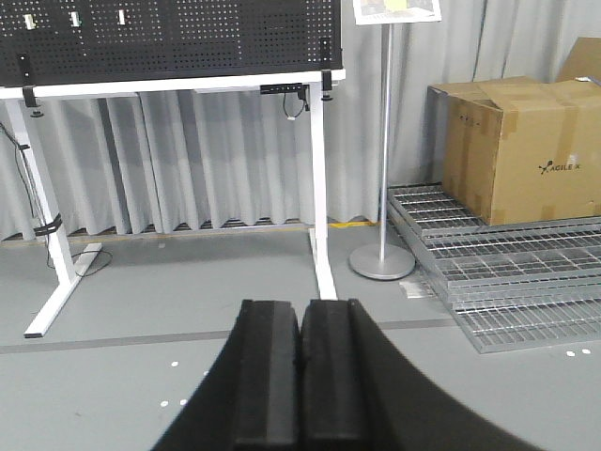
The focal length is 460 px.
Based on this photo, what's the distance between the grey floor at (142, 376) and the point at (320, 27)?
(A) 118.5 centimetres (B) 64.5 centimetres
(A)
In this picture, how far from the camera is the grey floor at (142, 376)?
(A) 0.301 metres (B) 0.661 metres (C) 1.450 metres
(C)
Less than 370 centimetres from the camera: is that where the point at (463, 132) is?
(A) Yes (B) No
(A)
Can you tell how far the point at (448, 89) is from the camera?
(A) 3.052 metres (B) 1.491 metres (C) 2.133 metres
(C)
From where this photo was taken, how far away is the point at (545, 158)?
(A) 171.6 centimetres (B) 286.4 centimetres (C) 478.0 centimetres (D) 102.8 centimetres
(A)
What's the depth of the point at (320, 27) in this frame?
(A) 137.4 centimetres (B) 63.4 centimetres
(A)
